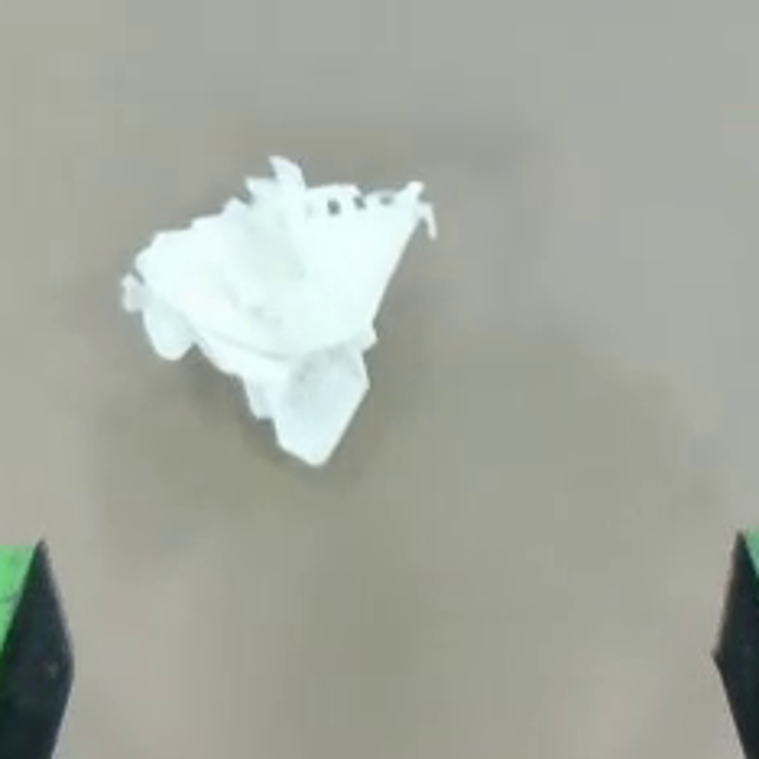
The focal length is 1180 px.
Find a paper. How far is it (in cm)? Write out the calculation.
Position in the image: (270, 287)
Endpoints: (193, 222), (374, 330)
Size in pixels = √((374 - 193)² + (330 - 222)²) = 211 px
Physical size ≈ 5.5 cm
Distance from the camera = focal length · physical size / size in pixels = 1180 · 5.5 / 211 = 30.8 cm
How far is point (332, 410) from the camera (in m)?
0.308
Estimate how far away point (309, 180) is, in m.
0.327
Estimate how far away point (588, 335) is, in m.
0.328
